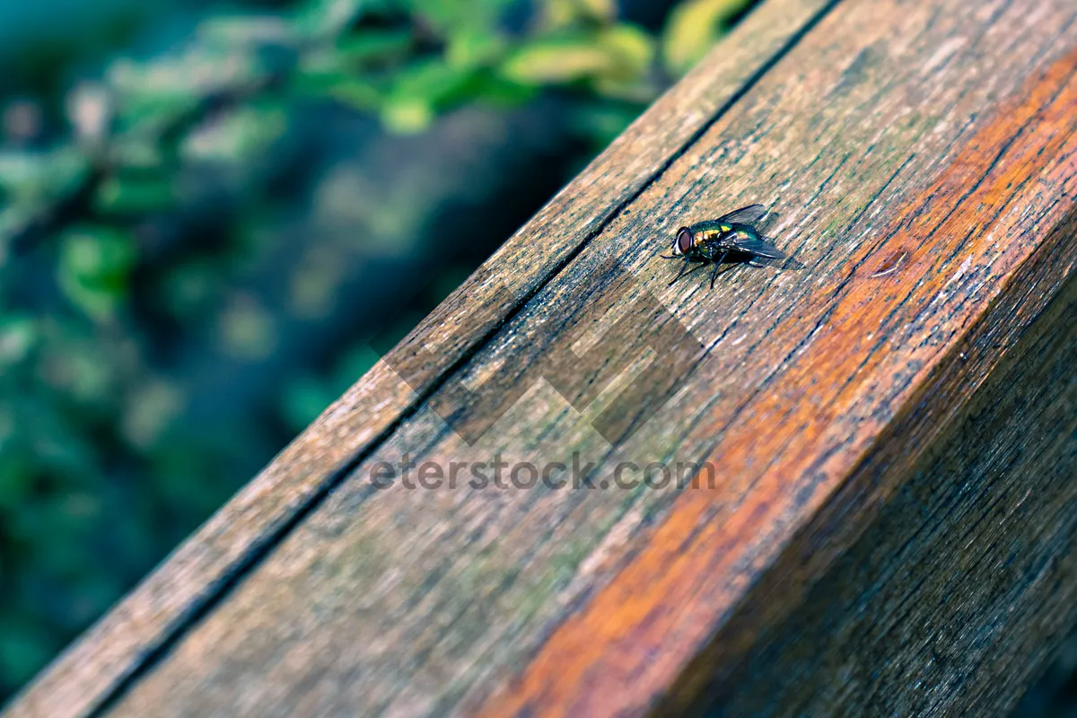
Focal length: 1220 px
Q: Can you tell if the fly is more than 0.2 metres away from the camera? Format: JSON
A: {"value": false}
Q: Depth estimate for the green leaf @ (583, 57), please. (in m) No need to be exact. Format: JSON
A: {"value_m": 0.16}
Q: What is the depth value of pixel (249, 372) in m? No need to be exact. Format: JSON
A: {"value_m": 0.21}
Q: Calculate the distance from the fly @ (722, 241) to the green leaf @ (583, 57). (in m) No need to be exact. Format: JSON
A: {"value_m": 0.07}
Q: What's the depth of pixel (977, 146) in this frame in m? No need to be exact. Format: JSON
A: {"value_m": 0.11}
Q: How far back from the lens is pixel (143, 287) in m? No need to be exact. Format: JSON
A: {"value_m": 0.21}
Q: What's the camera's distance to pixel (476, 531) in m? No need to be exact. Format: JSON
A: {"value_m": 0.09}
